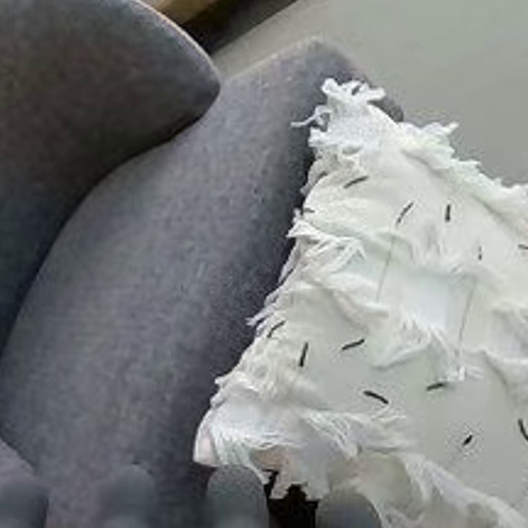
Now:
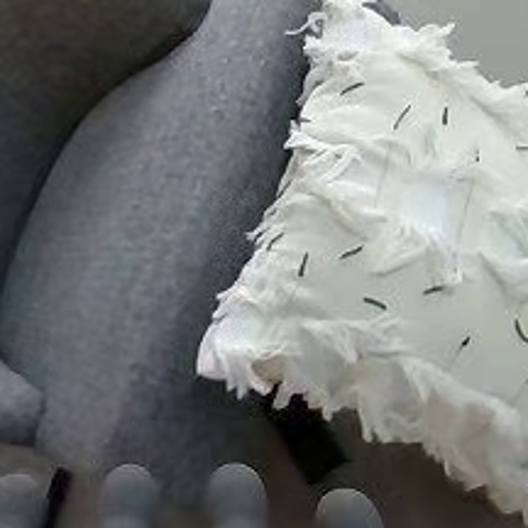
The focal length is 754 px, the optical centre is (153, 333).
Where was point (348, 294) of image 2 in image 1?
[349, 386]
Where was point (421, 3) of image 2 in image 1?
[425, 98]
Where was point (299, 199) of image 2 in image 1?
[301, 287]
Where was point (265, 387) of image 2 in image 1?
[263, 478]
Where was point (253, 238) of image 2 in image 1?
[253, 324]
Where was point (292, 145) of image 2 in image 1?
[295, 234]
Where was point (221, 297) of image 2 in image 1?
[220, 382]
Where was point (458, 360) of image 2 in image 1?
[460, 458]
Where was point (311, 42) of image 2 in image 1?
[316, 135]
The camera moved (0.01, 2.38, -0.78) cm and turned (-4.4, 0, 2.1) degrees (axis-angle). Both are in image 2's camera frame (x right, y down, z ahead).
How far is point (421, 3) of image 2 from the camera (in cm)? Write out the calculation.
In image 1: (425, 98)
Lens distortion: too large to triangulate
Depth by eye ≈ 128.1 cm
